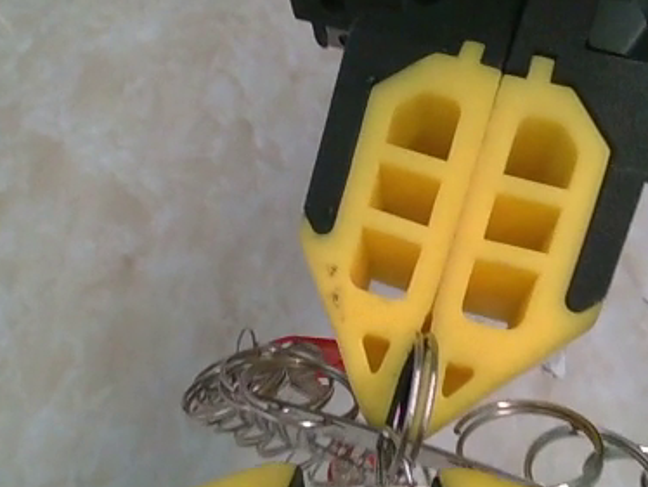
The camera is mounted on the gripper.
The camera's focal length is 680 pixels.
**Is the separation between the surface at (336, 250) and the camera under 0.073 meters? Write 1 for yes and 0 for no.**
0

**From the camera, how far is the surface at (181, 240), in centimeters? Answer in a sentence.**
Measured from the camera, the surface at (181, 240) is 44.0 centimeters away.

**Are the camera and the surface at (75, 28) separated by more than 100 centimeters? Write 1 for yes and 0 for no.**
0

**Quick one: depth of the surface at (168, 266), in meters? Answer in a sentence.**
Seen from the camera, the surface at (168, 266) lies at a depth of 0.434 meters.

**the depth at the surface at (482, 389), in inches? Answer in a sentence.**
The surface at (482, 389) sits 4.4 inches from the camera.

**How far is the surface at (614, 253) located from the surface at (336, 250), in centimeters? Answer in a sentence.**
Between the surface at (614, 253) and the surface at (336, 250), the distance is 4.5 centimeters.

